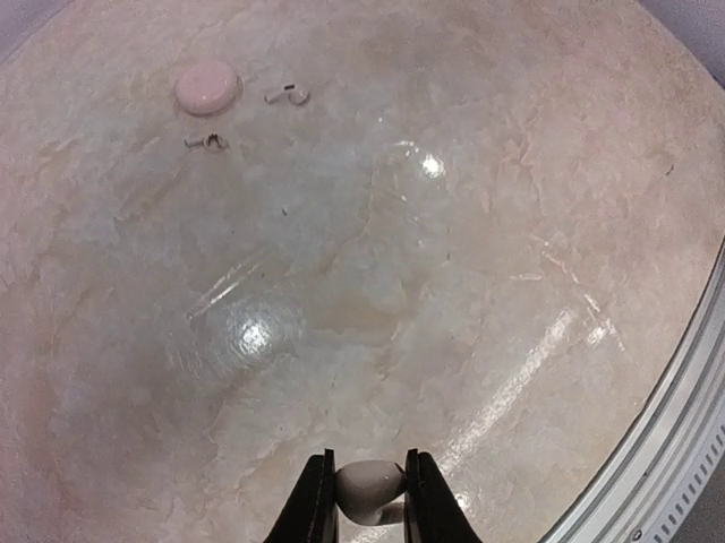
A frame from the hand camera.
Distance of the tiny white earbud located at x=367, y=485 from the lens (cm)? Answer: The tiny white earbud located at x=367, y=485 is at a depth of 8.2 cm.
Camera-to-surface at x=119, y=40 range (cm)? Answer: The surface at x=119, y=40 appears at a camera distance of 29.2 cm.
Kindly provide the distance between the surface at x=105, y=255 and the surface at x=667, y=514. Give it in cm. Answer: The surface at x=667, y=514 lies at a distance from the surface at x=105, y=255 of about 50.2 cm.
